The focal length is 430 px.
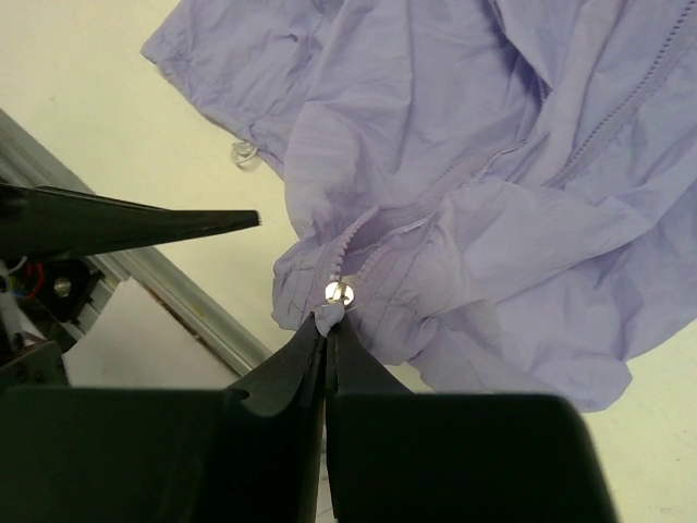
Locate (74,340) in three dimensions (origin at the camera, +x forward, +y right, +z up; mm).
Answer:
(432, -281, -74)

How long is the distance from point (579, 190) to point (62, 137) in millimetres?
468

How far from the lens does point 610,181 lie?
0.877ft

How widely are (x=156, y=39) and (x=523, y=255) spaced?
0.33 metres

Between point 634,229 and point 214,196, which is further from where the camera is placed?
point 214,196

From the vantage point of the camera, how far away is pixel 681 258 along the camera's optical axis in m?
0.26

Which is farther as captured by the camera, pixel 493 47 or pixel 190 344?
pixel 190 344

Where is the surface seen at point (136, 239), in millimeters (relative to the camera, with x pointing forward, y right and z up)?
(123, -61, 8)

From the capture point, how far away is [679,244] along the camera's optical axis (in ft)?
0.86

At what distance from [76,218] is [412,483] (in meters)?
0.12

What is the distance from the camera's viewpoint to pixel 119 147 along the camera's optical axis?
0.40 metres

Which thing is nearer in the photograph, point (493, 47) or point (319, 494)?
point (319, 494)

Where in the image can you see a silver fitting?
(339, 291)

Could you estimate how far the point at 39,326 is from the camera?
436 millimetres

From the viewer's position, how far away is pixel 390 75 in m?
0.29

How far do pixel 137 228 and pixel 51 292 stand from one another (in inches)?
15.23

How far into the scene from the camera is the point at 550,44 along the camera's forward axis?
283 mm

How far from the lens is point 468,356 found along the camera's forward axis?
0.26 metres
